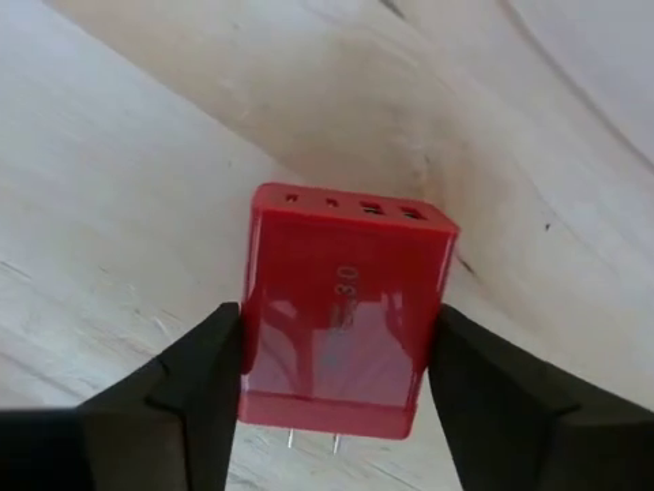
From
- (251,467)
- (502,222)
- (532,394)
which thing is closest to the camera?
(532,394)

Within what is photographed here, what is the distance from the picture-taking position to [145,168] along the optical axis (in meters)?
0.106

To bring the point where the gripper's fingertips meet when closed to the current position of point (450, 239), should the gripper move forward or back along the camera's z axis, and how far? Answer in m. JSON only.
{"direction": "back", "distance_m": 0.018}

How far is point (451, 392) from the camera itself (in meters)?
0.088

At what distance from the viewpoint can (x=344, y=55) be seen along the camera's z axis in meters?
0.100

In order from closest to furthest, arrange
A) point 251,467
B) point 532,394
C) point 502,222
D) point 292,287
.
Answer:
point 532,394
point 292,287
point 502,222
point 251,467

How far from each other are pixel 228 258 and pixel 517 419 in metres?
0.076

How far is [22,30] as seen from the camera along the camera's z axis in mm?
95

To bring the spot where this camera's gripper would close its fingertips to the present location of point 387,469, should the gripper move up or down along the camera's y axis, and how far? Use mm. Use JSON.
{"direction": "down", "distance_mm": 52}

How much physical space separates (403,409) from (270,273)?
0.045m

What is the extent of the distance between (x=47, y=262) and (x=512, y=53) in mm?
127

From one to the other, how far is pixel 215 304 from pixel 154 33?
68mm

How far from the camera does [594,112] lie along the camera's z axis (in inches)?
4.19

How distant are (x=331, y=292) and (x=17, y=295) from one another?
0.091m

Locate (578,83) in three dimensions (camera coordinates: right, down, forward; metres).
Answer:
(0.057, -0.037, 0.104)

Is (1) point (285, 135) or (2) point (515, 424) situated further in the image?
(1) point (285, 135)

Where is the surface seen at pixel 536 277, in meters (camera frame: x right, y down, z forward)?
(0.055, 0.009, 0.120)

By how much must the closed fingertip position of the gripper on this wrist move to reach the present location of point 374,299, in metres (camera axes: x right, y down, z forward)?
(0.007, -0.008, -0.015)

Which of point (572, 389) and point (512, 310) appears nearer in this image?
point (572, 389)

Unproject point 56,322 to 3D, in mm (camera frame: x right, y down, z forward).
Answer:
(-77, 22, 119)

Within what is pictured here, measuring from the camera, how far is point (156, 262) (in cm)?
11.4

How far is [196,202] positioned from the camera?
11.0 centimetres

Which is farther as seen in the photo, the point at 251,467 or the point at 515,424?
the point at 251,467

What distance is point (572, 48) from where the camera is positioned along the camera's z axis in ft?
0.333

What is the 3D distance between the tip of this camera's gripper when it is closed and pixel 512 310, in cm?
5.0

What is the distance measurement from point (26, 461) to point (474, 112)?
4.11 inches

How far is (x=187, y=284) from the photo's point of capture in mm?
117
